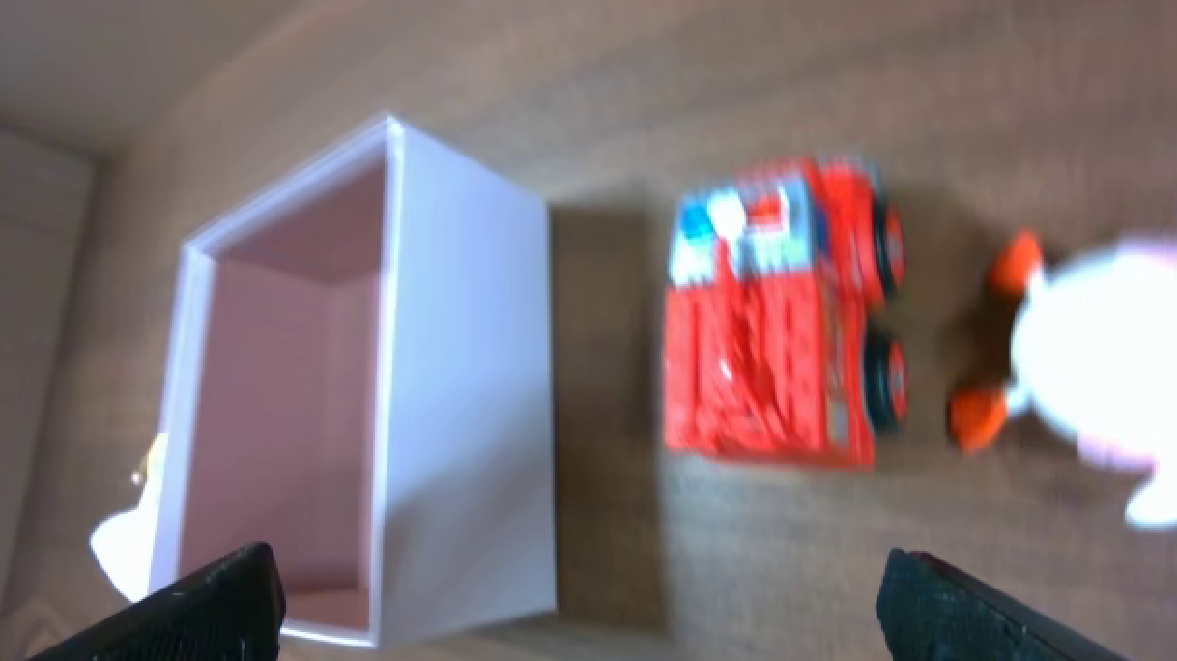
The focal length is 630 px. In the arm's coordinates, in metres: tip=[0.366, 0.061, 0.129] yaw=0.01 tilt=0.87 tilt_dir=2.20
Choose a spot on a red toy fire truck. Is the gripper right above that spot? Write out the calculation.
Red toy fire truck: pixel (785, 377)
Going straight down, the gripper lands at: (836, 537)
Error right in the image ~ 0.008 m (measured parallel to the ground, though from here the point appears left of the landing spot)
Error up in the image ~ 0.042 m
Image right, in the arm's axes = (cos(yaw), sin(yaw)) = (cos(0.01), sin(0.01)) = (1.000, 0.010)
Image up, in the arm's axes = (-sin(yaw), cos(yaw)) = (-0.010, 1.000)
Move = error right * image right + error up * image up = 0.008 * (1.000, 0.010) + 0.042 * (-0.010, 1.000) = (0.008, 0.042) m
Goal = tip + move = (0.366, 0.061) + (0.008, 0.042) = (0.374, 0.103) m
Distance to move = sqrt(0.008**2 + 0.042**2) = 0.043 m
Lined up (within 0.02 m)? 0.043 >= 0.02, so no
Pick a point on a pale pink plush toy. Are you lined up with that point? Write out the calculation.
Pale pink plush toy: pixel (1116, 337)
Going straight down, the gripper lands at: (836, 537)
Error right in the image ~ 0.077 m
Error up in the image ~ 0.048 m
Image right, in the arm's axes = (cos(yaw), sin(yaw)) = (cos(0.01), sin(0.01)) = (1.000, 0.010)
Image up, in the arm's axes = (-sin(yaw), cos(yaw)) = (-0.010, 1.000)
Move = error right * image right + error up * image up = 0.077 * (1.000, 0.010) + 0.048 * (-0.010, 1.000) = (0.077, 0.049) m
Goal = tip + move = (0.366, 0.061) + (0.077, 0.049) = (0.443, 0.110) m
Distance to move = sqrt(0.077**2 + 0.049**2) = 0.091 m
Lined up (within 0.02 m)? 0.091 >= 0.02, so no
